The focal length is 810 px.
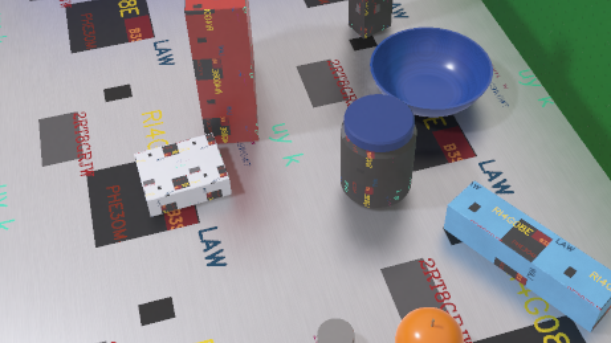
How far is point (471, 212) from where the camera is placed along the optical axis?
823 millimetres

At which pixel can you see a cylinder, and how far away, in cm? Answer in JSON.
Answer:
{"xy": [335, 341], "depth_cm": 75.4}

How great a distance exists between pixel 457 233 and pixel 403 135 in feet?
0.408

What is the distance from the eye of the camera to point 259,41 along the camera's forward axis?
3.509ft

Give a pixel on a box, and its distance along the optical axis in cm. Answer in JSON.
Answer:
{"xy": [220, 32], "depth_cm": 82.3}

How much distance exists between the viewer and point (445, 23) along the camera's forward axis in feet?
3.563

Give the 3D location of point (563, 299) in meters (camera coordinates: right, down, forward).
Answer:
(0.248, 0.123, 0.779)

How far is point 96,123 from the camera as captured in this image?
0.977m

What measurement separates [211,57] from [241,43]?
38mm

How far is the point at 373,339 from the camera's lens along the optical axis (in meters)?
0.780

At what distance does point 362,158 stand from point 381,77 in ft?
0.641

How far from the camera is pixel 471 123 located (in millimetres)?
962

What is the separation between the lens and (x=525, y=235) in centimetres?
80.3

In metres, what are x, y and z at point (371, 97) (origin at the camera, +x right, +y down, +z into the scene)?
(0.070, -0.078, 0.845)

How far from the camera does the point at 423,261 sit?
83.6 cm

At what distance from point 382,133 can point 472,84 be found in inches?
8.84
